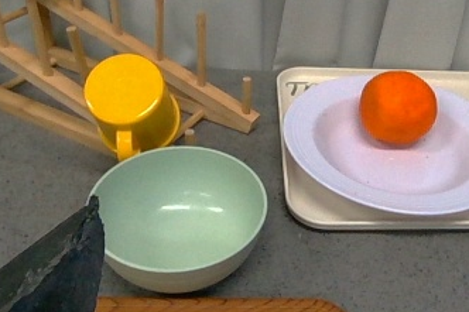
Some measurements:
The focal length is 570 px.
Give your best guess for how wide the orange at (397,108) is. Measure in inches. about 3.1 inches
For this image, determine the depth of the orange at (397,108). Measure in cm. about 56.0 centimeters
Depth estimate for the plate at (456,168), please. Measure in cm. about 58.0 centimeters
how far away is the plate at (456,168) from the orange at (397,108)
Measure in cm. about 9.2 centimeters
